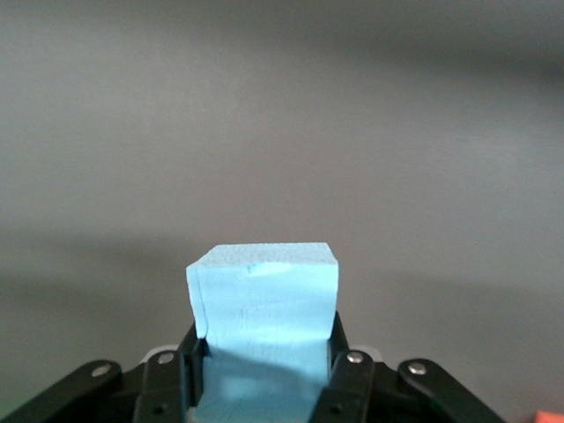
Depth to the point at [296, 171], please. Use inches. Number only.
18.3

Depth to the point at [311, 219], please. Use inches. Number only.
18.5

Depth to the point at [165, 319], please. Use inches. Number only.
20.0

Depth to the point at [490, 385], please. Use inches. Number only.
18.6

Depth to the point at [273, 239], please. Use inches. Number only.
18.8

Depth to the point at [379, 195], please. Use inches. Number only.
18.0

